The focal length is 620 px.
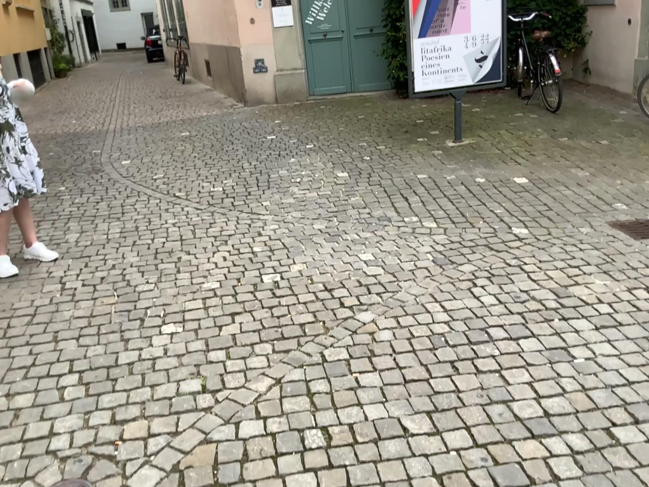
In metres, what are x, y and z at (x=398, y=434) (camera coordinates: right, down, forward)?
(0.27, 0.70, 2.28)

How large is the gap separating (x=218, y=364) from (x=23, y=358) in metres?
0.94

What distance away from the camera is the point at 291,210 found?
4881 millimetres

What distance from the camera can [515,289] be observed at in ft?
11.1

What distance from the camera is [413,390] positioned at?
2534mm

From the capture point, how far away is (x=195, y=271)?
3.79m

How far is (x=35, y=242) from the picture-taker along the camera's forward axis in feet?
13.4

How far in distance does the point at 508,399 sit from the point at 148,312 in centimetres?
189

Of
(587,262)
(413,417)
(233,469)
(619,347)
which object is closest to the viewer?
(233,469)

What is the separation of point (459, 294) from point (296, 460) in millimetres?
1512

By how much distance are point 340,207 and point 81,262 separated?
6.45 feet

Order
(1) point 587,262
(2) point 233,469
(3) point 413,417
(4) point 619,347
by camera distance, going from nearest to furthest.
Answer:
(2) point 233,469 → (3) point 413,417 → (4) point 619,347 → (1) point 587,262

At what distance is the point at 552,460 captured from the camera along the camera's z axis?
6.96 ft

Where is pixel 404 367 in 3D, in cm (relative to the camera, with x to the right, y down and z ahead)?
(35, 54, 270)

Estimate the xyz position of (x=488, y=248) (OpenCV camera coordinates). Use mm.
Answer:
(1050, 31, 3946)

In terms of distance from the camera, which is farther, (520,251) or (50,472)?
(520,251)

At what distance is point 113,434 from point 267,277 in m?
1.49

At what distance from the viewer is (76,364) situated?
2.82 metres

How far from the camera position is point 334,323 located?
122 inches

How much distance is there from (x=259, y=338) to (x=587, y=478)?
5.07 ft

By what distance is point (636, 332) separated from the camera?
289 centimetres

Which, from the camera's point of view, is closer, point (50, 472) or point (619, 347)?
point (50, 472)
